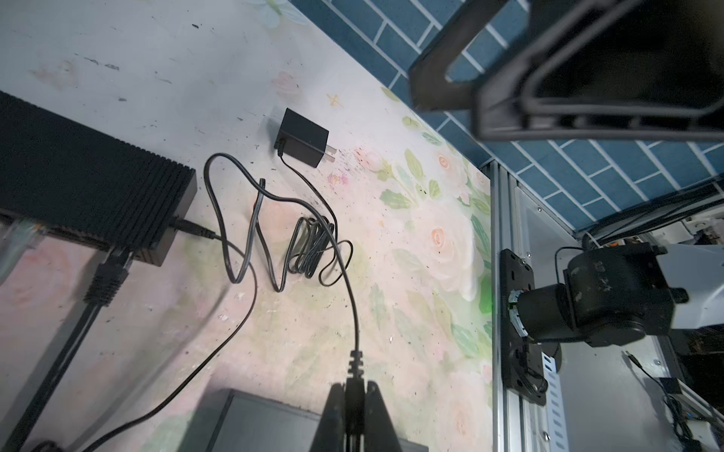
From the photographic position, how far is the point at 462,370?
0.945ft

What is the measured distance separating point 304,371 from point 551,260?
52.0 cm

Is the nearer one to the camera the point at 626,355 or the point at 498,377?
the point at 498,377

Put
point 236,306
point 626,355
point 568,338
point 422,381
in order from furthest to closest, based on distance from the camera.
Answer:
point 626,355 → point 568,338 → point 422,381 → point 236,306

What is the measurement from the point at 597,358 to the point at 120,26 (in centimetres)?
76.0

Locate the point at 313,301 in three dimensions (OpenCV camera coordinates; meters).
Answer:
(-0.036, 0.048, 0.228)

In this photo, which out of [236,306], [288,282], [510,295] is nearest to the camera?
[236,306]

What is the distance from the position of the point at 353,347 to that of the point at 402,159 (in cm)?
25.9

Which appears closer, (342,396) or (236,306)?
(342,396)

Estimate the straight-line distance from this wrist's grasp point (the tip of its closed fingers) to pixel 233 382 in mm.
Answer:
124

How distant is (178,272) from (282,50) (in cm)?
29.2

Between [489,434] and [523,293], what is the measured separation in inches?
6.66

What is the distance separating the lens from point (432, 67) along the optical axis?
0.265ft

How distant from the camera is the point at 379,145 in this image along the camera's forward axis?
1.177 feet

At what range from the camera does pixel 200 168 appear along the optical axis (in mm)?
220

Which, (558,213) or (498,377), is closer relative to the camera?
(498,377)

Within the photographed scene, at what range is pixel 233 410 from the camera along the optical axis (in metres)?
0.17

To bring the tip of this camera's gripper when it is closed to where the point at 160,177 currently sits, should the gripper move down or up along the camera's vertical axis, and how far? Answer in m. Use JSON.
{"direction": "up", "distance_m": 0.094}

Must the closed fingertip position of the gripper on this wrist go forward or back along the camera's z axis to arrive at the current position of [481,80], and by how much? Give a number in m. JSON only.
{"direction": "back", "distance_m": 0.020}

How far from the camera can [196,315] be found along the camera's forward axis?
7.14 inches

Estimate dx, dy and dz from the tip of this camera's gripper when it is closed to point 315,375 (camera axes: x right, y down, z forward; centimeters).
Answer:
(-2.9, 4.9, 11.3)

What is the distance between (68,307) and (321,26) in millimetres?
482

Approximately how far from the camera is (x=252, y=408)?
17.6 centimetres

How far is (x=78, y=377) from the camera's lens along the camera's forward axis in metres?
0.14

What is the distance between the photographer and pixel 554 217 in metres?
0.57

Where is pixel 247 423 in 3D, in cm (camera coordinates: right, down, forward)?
(-7.2, 11.4, 17.4)

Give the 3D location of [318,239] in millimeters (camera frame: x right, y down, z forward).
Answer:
(-33, -4, 238)
